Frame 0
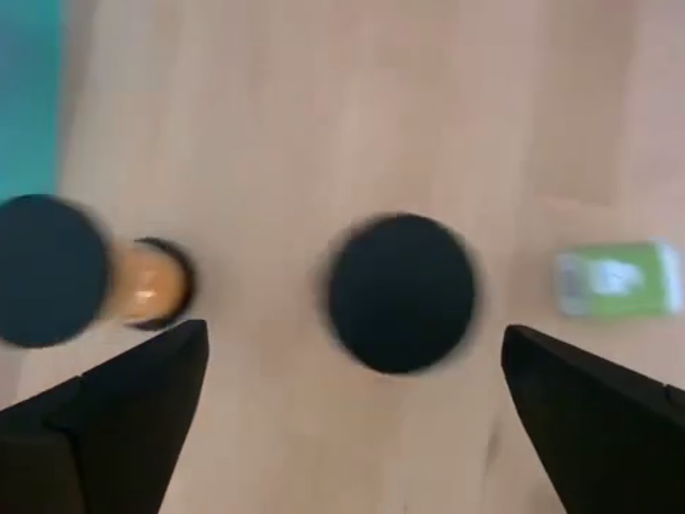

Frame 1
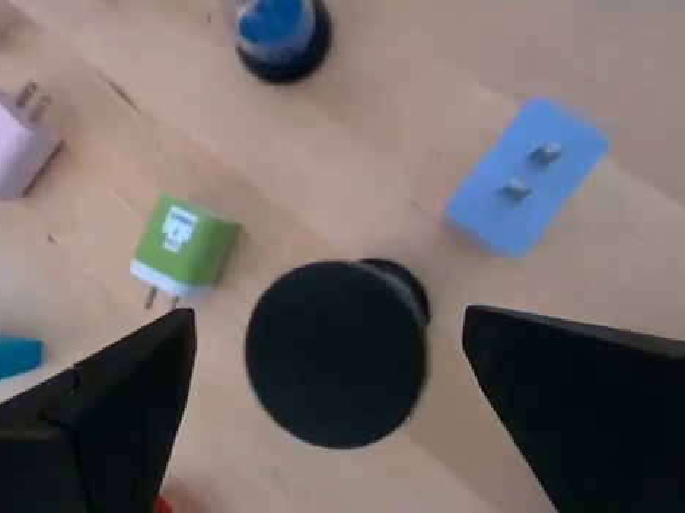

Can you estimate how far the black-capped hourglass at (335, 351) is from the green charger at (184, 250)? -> 109 millimetres.
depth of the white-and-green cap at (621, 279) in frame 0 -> 192 millimetres.
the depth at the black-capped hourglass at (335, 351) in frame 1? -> 112 millimetres.
